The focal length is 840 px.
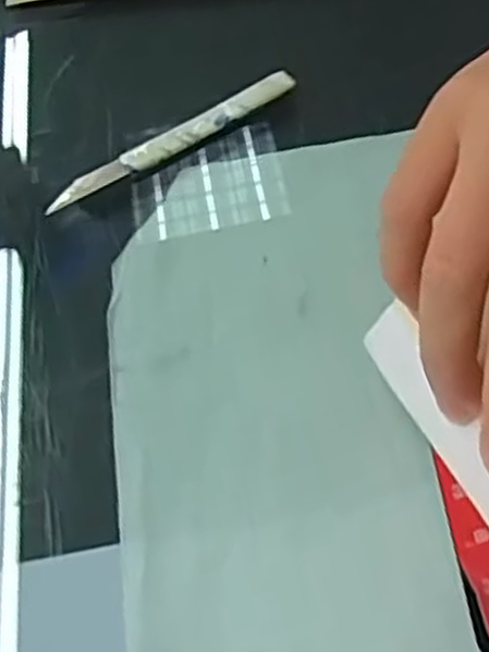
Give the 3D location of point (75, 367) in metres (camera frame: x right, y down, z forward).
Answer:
(-0.055, 0.012, 0.286)

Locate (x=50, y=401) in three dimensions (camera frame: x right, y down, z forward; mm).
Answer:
(-61, 22, 278)

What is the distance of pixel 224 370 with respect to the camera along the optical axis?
0.282 meters

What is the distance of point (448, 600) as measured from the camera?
0.236m

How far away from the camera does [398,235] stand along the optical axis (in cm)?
22.4

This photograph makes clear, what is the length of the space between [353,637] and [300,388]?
0.072 metres

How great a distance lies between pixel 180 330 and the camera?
29.1 centimetres

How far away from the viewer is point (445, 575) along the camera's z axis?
239 mm

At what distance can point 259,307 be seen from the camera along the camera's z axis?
0.962 ft

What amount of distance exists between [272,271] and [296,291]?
0.012 m

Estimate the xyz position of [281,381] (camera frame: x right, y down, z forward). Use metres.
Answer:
(0.012, 0.017, 0.277)

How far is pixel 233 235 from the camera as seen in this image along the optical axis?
30.9 centimetres

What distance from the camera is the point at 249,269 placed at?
0.990ft

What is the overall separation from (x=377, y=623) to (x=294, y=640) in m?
0.022

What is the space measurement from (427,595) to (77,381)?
0.407 feet

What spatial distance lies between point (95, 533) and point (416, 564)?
0.092 meters

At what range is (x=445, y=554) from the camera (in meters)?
0.241
